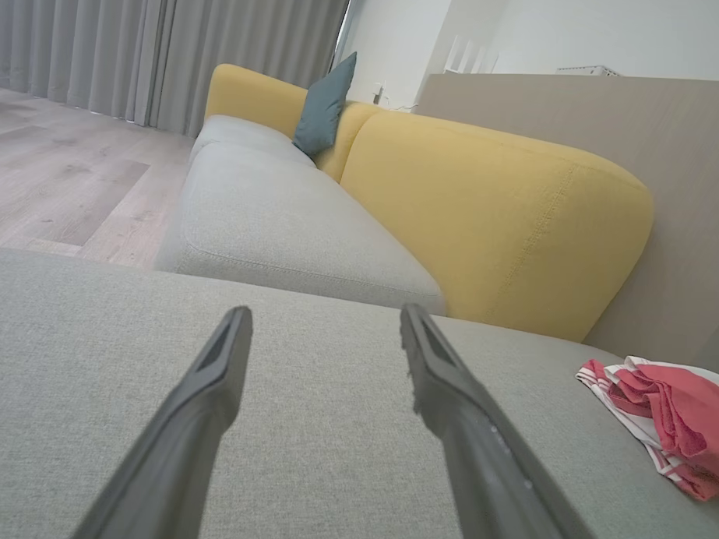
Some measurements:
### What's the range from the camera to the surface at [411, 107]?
193.9 centimetres.

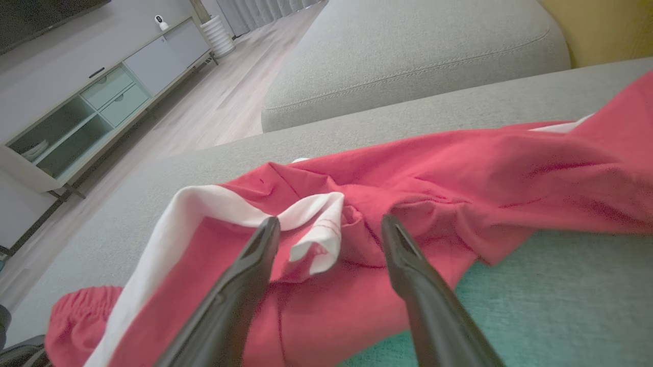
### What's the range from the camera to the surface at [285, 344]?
11.0 centimetres.

